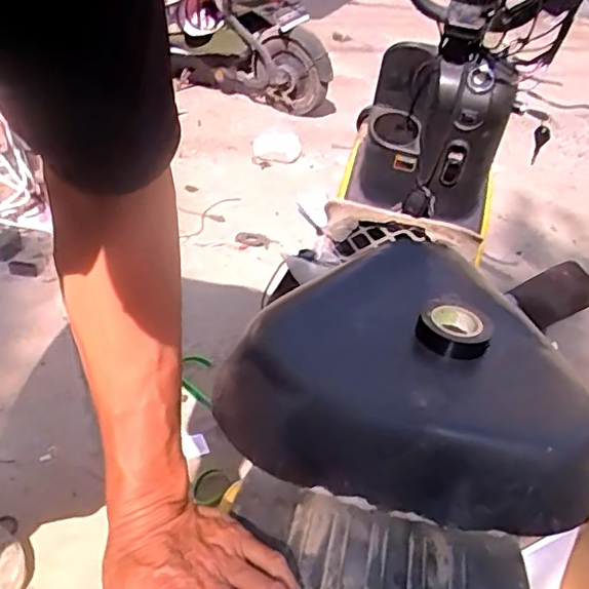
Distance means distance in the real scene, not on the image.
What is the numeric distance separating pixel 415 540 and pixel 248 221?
4.896ft

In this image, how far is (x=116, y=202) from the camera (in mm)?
391

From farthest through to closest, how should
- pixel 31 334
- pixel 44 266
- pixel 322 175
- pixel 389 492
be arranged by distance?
pixel 322 175, pixel 44 266, pixel 31 334, pixel 389 492

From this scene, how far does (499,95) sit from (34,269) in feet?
4.116

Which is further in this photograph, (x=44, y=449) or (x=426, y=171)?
(x=44, y=449)

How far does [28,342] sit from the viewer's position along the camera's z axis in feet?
4.739

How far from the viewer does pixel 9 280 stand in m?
1.604

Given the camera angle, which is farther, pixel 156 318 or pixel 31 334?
pixel 31 334

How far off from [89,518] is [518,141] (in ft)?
5.424

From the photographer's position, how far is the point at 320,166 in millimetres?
2171

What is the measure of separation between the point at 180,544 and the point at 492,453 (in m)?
0.224

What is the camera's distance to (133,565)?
42.5 cm

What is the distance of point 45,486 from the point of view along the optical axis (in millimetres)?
1137

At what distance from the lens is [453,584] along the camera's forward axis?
470 mm

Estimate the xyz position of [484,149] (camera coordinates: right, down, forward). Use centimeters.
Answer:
(28.4, -21.7, 93.1)

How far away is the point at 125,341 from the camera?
42.5 cm

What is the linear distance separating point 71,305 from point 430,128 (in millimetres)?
651

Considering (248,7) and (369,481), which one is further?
(248,7)

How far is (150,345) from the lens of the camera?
0.432 m

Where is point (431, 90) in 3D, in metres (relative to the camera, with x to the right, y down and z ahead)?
(0.196, -0.291, 0.892)

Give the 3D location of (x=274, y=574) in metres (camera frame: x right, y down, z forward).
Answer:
(-0.014, 0.193, 0.430)

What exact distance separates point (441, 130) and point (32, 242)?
4.086ft

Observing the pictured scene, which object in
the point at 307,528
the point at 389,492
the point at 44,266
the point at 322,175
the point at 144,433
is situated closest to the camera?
the point at 389,492
